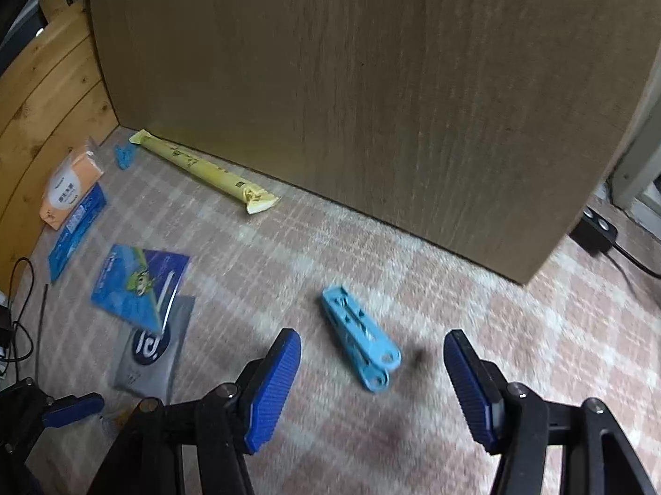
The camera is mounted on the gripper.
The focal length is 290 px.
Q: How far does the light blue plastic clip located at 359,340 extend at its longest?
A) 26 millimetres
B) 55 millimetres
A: B
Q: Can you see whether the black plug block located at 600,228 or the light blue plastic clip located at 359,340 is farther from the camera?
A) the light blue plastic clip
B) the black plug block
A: B
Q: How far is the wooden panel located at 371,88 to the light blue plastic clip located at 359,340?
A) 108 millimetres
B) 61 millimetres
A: A
